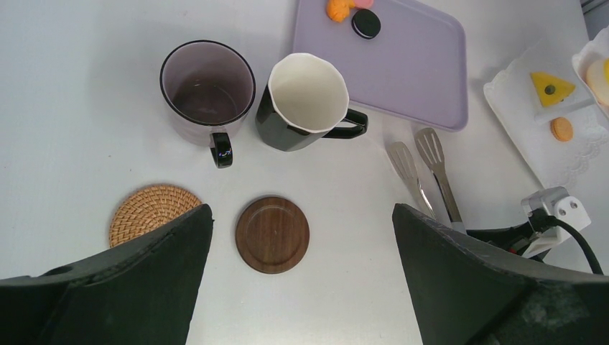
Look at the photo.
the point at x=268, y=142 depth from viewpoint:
35.9 centimetres
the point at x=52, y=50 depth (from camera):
33.2 centimetres
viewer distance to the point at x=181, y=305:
11.1 centimetres
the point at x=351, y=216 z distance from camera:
41.2 centimetres
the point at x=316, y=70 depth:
32.0 centimetres
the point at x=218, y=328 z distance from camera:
33.2 centimetres
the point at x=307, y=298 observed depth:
37.1 centimetres
